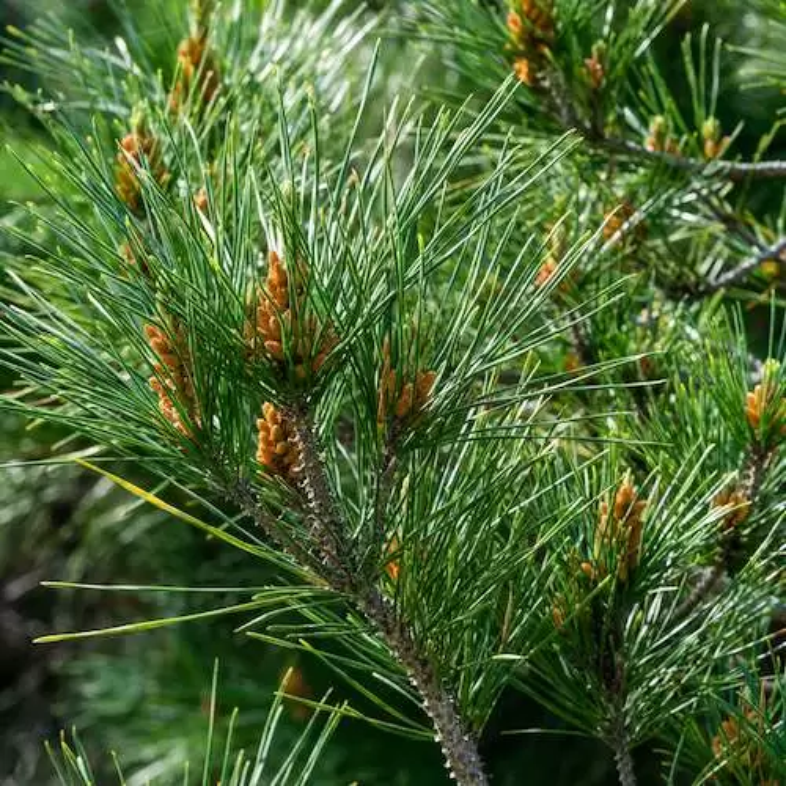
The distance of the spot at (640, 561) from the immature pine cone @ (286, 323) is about 19.2cm.
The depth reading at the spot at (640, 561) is 93.5cm.
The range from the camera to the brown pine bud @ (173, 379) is 84.2cm.
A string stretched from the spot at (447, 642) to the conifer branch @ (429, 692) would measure 2.2cm.
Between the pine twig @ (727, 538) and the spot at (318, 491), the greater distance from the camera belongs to the pine twig @ (727, 538).
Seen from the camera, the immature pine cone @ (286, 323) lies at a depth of 81.6cm.
